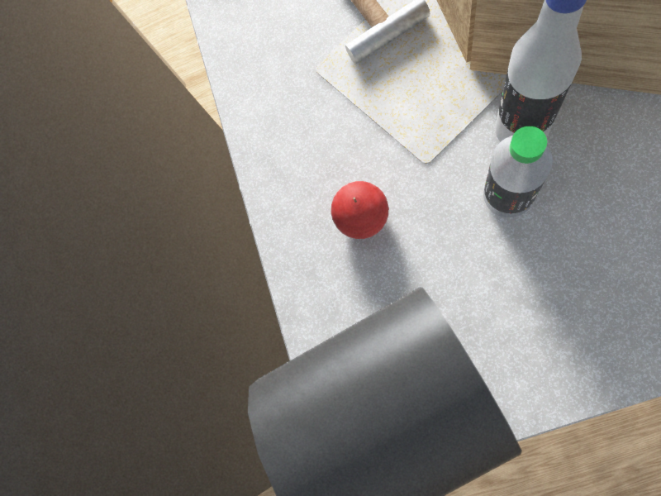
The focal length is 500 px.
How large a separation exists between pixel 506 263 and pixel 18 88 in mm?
643

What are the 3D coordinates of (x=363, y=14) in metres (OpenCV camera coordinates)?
(0.043, -0.300, 0.647)

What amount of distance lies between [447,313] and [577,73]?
306 mm

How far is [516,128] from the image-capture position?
0.54m

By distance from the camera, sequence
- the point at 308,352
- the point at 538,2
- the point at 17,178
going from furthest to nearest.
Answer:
1. the point at 17,178
2. the point at 538,2
3. the point at 308,352

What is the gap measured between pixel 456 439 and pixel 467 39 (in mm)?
487

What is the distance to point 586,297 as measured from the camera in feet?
1.74

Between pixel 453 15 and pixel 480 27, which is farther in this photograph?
pixel 453 15

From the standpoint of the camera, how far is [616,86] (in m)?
0.57

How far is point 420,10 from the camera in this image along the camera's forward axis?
0.62m

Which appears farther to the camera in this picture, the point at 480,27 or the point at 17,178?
the point at 17,178

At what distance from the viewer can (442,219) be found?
58.1 cm

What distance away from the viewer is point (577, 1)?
370 millimetres

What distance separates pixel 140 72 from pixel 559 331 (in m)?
0.99

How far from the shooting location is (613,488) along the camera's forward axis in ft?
4.10

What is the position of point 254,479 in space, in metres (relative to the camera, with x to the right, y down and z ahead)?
(-0.137, 0.418, 0.913)

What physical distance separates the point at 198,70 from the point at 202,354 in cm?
126.5

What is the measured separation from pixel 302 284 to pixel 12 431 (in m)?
0.32

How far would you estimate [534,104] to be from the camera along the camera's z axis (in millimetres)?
483

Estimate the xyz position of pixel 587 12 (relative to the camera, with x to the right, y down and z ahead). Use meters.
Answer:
(0.243, -0.222, 0.476)

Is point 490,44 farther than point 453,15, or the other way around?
point 453,15

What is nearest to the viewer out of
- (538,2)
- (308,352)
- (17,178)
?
(308,352)

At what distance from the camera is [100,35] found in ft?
3.17
